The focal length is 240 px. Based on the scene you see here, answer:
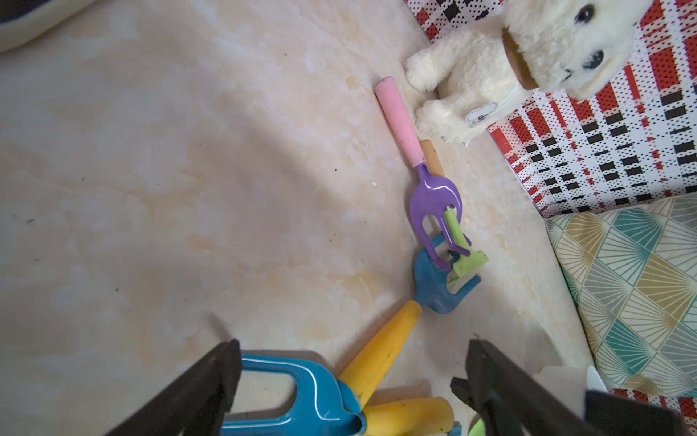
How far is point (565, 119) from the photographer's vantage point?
0.500 metres

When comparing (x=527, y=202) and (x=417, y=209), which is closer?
(x=417, y=209)

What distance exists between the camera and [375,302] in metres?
0.227

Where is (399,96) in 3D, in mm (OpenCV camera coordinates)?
(55, -130, 285)

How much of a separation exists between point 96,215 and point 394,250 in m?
0.223

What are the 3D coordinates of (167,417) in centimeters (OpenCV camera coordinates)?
(-4.8, 4.9, 6.3)

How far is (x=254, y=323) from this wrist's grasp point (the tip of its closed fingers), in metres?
0.094

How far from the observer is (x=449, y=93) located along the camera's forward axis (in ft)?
1.090

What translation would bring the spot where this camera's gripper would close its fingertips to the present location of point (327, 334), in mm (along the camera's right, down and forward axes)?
(-19, 37, 97)

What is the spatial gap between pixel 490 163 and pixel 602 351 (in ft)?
1.695

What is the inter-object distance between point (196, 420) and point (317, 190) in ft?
0.527

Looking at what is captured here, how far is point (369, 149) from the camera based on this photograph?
0.268 m

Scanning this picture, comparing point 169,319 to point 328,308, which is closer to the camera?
point 169,319

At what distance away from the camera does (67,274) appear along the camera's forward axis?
11.7cm

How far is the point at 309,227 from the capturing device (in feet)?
0.664

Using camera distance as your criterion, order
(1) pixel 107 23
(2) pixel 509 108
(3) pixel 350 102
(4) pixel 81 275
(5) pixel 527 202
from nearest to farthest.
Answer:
(4) pixel 81 275 → (1) pixel 107 23 → (3) pixel 350 102 → (2) pixel 509 108 → (5) pixel 527 202

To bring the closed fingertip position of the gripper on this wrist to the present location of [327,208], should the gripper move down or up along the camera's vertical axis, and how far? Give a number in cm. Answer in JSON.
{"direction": "up", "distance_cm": 5.7}

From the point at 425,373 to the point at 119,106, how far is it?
314 millimetres

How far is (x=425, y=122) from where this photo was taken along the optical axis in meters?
0.326

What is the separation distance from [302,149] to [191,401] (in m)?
0.178

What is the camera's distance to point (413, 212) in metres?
0.273

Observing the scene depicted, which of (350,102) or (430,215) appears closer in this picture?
(350,102)

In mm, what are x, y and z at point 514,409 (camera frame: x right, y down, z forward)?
(46, 52, 70)

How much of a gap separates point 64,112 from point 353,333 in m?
0.223

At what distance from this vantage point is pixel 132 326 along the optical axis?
0.127 metres

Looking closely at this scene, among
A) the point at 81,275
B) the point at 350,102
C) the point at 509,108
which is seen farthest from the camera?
the point at 509,108

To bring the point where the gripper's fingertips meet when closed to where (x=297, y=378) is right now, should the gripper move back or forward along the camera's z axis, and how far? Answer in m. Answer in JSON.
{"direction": "forward", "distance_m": 0.070}
